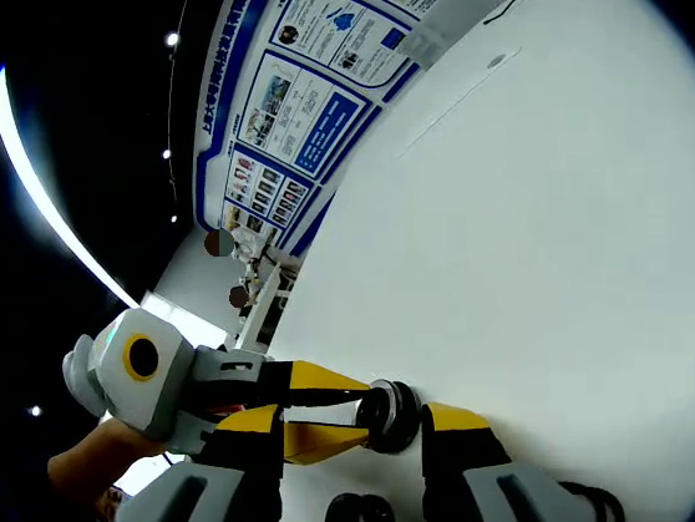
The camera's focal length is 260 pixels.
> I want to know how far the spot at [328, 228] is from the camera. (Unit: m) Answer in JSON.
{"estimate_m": 0.71}
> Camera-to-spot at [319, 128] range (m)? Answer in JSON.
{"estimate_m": 2.28}
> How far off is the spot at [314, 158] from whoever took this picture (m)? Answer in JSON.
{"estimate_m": 2.60}
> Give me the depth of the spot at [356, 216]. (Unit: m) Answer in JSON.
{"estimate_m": 0.49}
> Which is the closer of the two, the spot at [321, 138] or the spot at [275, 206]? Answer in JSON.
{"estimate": "spot at [321, 138]"}
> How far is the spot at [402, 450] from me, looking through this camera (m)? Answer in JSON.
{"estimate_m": 0.12}
